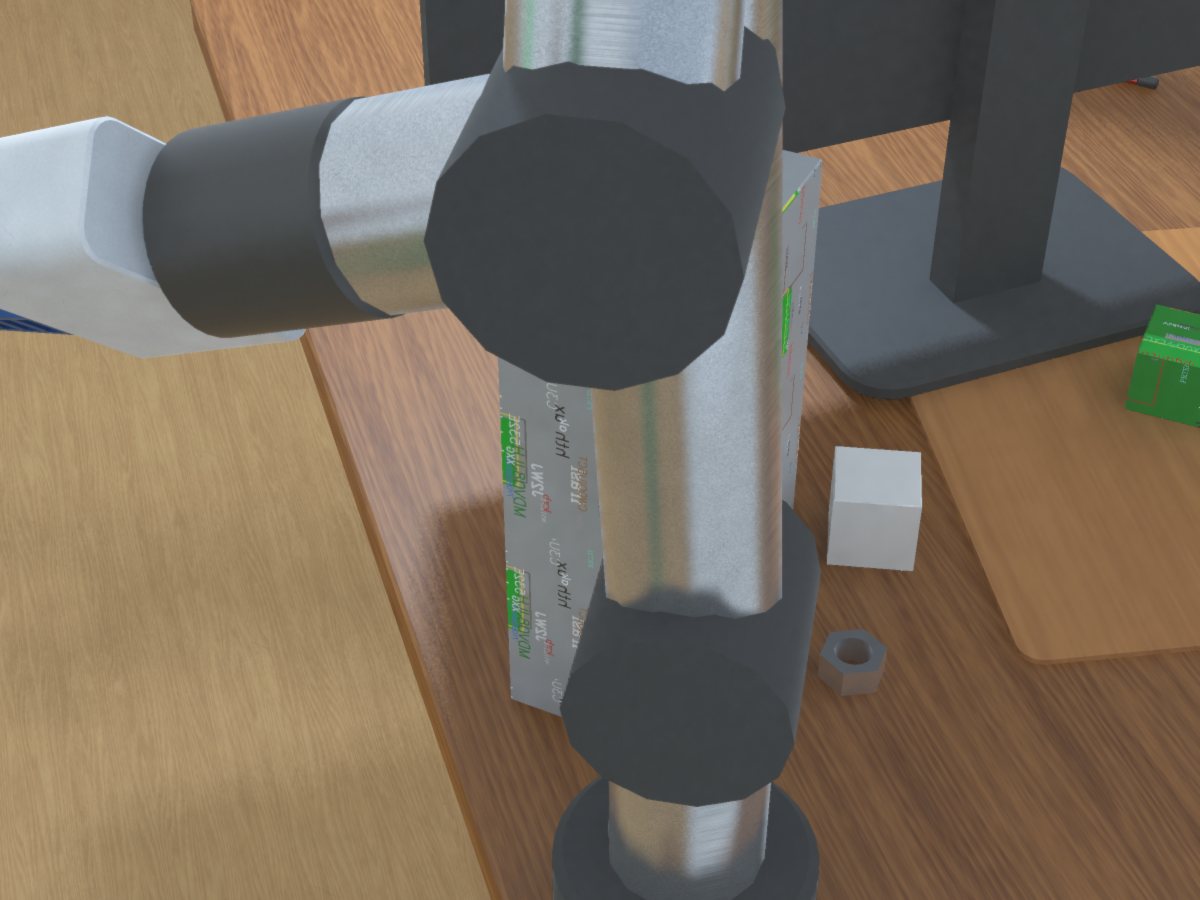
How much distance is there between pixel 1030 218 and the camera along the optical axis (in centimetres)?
101.8

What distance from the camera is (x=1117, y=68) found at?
101.6 cm

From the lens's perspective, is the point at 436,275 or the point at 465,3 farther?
the point at 465,3

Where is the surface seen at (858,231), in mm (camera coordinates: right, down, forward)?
(146, -124, 1089)

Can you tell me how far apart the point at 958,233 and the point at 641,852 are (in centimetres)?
45.0

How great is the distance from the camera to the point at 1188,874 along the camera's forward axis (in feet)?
2.462

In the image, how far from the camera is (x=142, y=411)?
2.378 m

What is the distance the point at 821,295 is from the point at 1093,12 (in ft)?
0.659

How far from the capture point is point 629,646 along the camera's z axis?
599 millimetres

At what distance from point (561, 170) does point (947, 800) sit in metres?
0.428

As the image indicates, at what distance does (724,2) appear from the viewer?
0.450 metres

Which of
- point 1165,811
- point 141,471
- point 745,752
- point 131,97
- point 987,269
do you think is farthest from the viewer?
point 131,97

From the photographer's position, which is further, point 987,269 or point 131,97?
point 131,97

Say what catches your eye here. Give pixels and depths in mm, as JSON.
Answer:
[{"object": "cube", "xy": [874, 508], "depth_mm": 865}]

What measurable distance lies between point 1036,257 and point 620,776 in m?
0.507

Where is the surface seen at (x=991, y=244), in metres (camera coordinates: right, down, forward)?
(0.207, -0.109, 1.018)

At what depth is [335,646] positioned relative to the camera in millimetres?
2059

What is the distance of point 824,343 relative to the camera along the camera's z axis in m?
1.005
